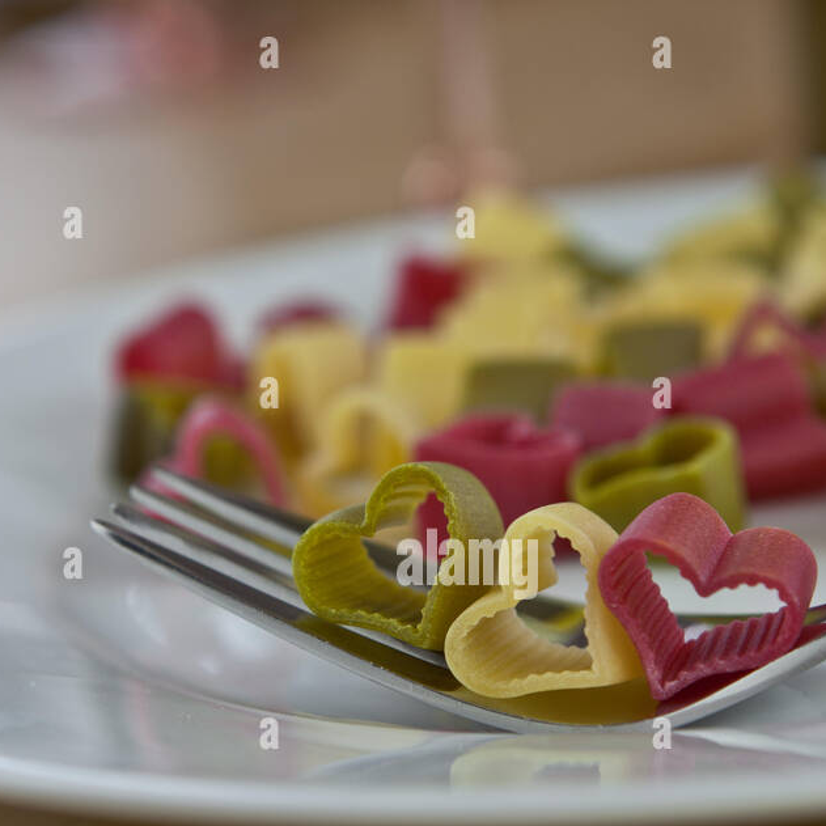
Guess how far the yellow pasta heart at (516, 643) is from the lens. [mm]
Roughly 271mm from the viewpoint.
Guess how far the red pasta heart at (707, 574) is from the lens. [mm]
Roughly 273mm from the viewpoint.
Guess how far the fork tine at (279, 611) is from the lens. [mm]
Roughly 278mm from the viewpoint.
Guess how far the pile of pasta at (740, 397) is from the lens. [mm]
Roughly 341mm from the viewpoint.
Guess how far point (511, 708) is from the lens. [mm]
Roughly 268mm from the viewpoint.
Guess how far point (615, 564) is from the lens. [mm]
Roughly 265mm from the viewpoint.
